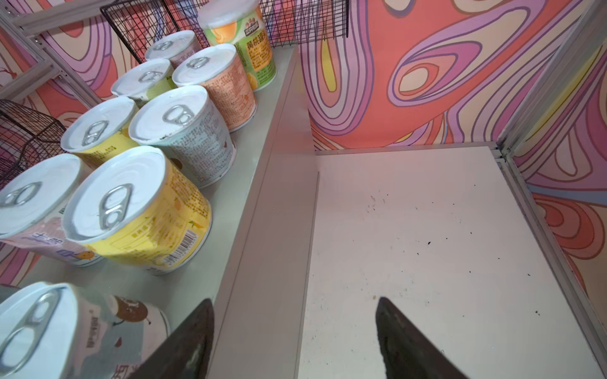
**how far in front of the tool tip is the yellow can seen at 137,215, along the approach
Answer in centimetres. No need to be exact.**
Approximately 5 cm.

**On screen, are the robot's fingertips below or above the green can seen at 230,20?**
Below.

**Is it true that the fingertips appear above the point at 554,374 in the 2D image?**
Yes.

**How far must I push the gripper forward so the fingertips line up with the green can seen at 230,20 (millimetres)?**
Approximately 225 mm.

